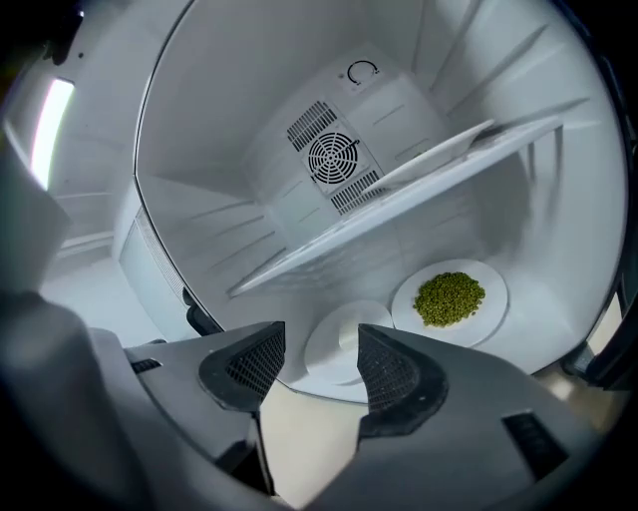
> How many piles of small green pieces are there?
There is one pile of small green pieces.
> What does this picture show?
It shows a gripper reaching toward the inside of a white compartment that looks like a small fridge, with plates in it.
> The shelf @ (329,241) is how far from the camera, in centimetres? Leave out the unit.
9.8
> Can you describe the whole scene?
A gripper with dark, textured pads is in front of an open white compartment that looks like a fridge. Inside are a shelf, white plates and a vented panel on the back wall. One of the plates holds small green pieces of what looks like food.
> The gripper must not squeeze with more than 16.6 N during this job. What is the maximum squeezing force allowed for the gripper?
16.6 N
